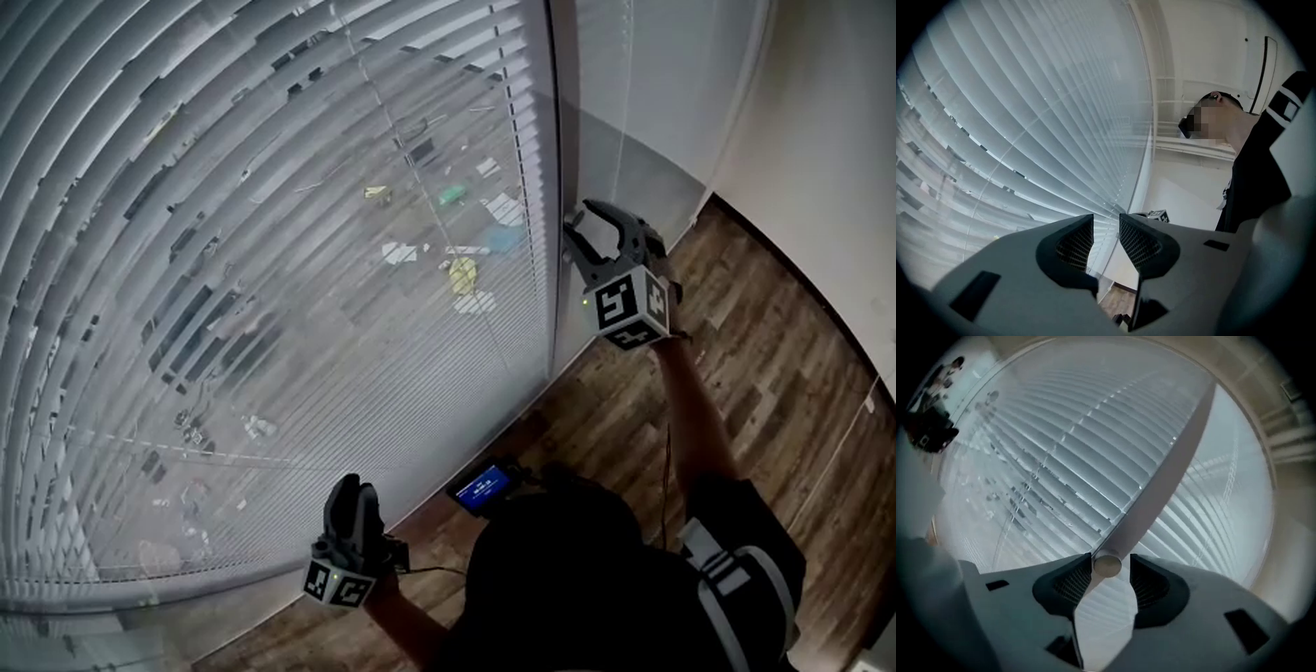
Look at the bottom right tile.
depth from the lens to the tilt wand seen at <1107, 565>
It's 10.0 centimetres away.
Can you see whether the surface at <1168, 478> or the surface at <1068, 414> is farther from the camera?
Looks like the surface at <1068, 414>.
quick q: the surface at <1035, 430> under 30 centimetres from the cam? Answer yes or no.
yes
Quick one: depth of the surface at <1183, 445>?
It's about 12.2 centimetres away.
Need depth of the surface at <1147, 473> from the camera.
The depth is 15.1 centimetres.
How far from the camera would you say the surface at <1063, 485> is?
It's roughly 15.5 centimetres from the lens.
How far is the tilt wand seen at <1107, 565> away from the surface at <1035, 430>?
They're about 26.8 centimetres apart.
